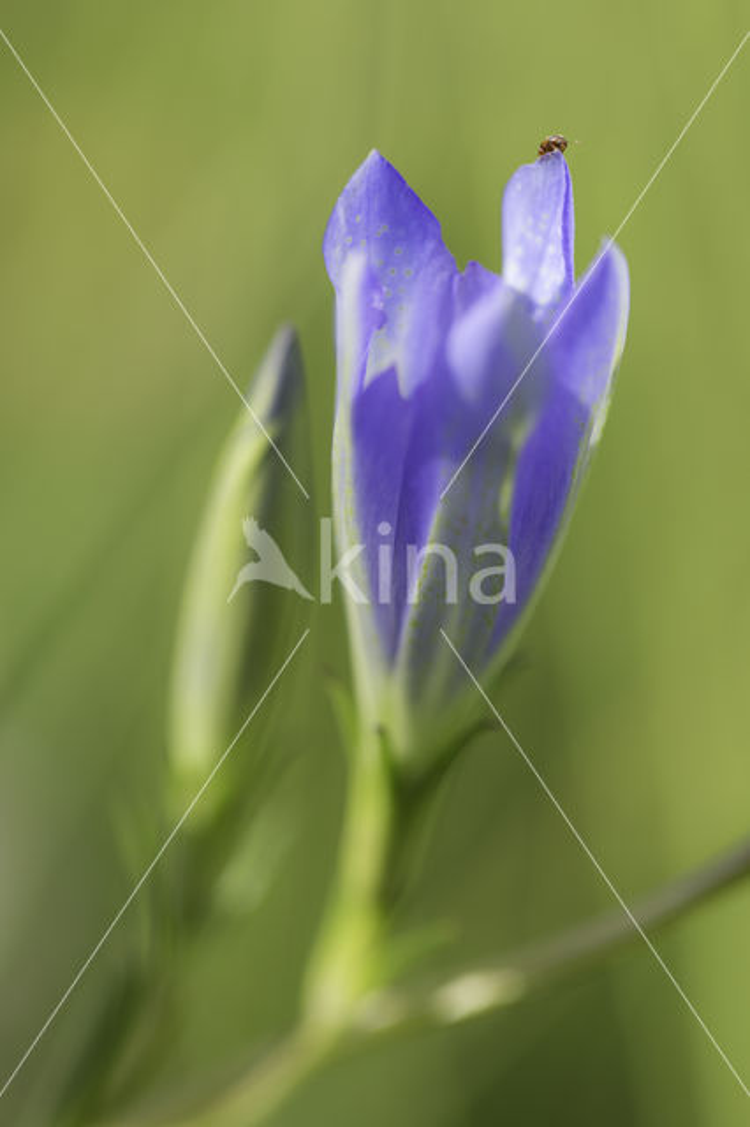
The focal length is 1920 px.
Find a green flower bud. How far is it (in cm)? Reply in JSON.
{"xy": [229, 589], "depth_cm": 13.4}
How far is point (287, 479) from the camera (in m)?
0.130
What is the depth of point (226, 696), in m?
0.137
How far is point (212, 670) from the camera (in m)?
0.137
